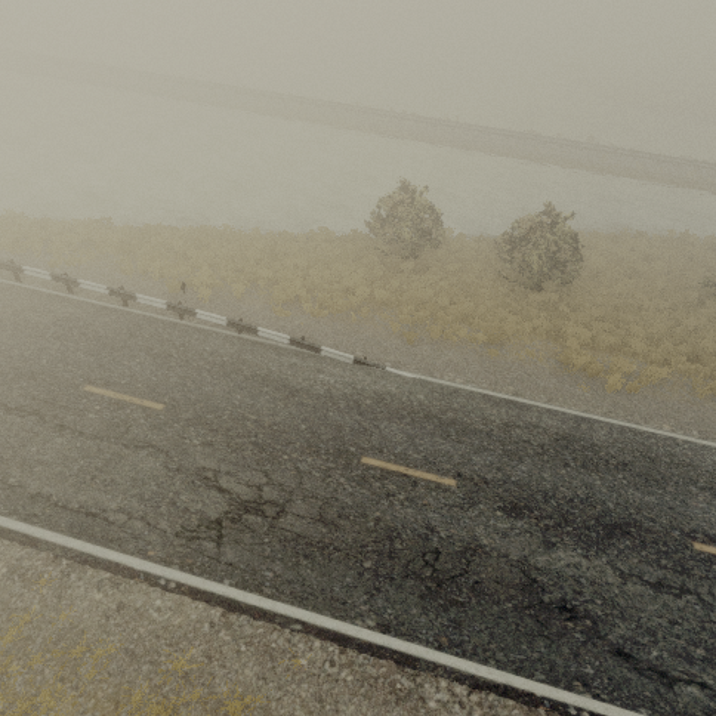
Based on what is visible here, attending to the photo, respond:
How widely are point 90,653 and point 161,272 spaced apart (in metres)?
12.6

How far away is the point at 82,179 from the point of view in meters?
25.8

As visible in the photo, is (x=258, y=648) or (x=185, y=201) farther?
(x=185, y=201)

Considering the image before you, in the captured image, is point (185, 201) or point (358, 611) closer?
point (358, 611)

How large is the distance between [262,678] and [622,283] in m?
19.3

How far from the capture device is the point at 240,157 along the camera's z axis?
102 ft

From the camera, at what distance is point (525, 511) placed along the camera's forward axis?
10.4 m

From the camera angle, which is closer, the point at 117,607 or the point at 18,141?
the point at 117,607

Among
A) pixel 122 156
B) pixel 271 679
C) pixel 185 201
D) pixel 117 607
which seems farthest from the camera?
pixel 122 156

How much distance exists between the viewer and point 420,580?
29.7 feet

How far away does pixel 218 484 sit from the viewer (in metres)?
10.4

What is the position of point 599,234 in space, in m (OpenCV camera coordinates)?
(11.93, -6.09, 23.01)

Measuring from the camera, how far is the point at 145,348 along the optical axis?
13845 millimetres

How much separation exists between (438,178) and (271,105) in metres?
17.8

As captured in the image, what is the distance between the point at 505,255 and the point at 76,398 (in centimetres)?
1515

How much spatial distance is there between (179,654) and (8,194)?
2435cm

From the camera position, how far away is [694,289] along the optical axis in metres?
19.7

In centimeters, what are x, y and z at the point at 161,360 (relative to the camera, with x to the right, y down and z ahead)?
(-550, 6, 1347)

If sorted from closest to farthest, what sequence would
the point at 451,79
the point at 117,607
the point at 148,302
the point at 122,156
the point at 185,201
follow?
the point at 117,607 < the point at 148,302 < the point at 185,201 < the point at 122,156 < the point at 451,79

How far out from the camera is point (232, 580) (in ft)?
29.1
